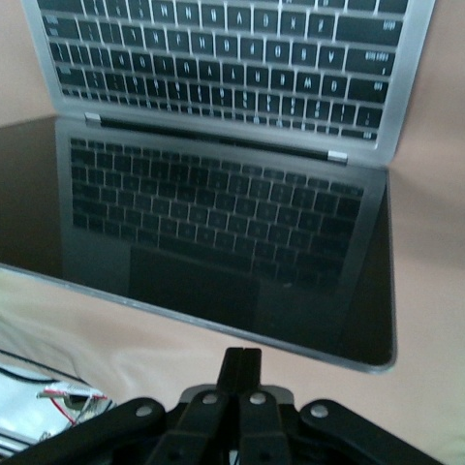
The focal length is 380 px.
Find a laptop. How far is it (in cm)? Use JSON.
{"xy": [227, 130], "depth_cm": 30.6}
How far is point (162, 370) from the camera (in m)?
0.56
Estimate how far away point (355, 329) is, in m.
0.15
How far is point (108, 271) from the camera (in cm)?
17.1
